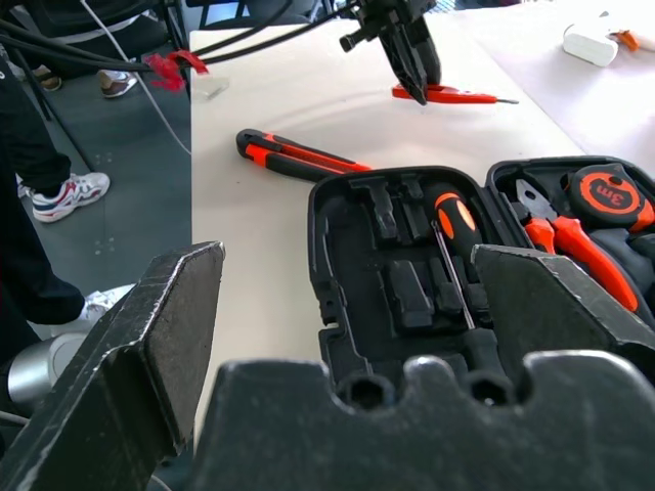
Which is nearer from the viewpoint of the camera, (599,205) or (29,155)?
(599,205)

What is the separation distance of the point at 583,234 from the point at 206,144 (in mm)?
334

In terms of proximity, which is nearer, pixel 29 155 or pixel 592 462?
pixel 592 462

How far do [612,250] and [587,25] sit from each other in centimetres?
39.0

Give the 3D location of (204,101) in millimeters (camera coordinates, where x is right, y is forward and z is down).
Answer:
(-128, 450, -157)

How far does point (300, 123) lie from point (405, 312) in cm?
24.6

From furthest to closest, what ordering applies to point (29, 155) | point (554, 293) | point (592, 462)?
point (29, 155), point (554, 293), point (592, 462)

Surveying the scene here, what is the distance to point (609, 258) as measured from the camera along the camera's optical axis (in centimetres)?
27.8

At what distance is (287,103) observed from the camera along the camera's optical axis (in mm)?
446

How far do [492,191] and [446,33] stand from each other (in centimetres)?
36.1

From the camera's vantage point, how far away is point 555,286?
0.229 feet

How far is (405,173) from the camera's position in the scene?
0.334 metres

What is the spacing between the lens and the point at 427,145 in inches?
15.53

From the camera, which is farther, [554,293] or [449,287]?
[449,287]

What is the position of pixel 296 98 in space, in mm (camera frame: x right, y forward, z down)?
(-27, 452, -161)

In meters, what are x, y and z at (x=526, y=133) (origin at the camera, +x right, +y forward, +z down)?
(0.208, 0.409, -0.111)

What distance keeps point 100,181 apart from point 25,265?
49.7cm

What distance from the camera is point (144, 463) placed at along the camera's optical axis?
63mm

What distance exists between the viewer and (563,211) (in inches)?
12.45

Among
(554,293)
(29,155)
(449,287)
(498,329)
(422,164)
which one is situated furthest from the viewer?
(29,155)

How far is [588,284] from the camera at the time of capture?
69mm

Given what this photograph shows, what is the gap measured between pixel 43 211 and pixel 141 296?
135.1cm

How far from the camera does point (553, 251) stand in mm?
285
